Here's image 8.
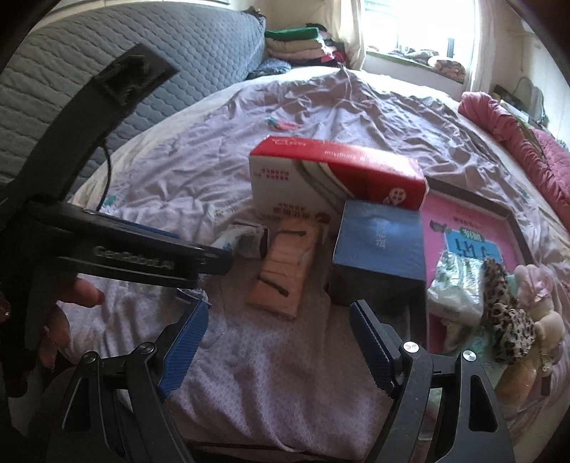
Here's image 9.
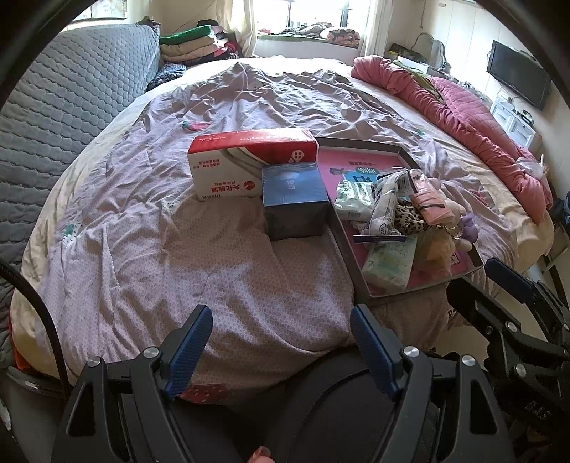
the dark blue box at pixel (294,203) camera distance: 23.6 centimeters
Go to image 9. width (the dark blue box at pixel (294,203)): 7.3 centimeters
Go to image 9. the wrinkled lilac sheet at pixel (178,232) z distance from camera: 26.9 centimeters
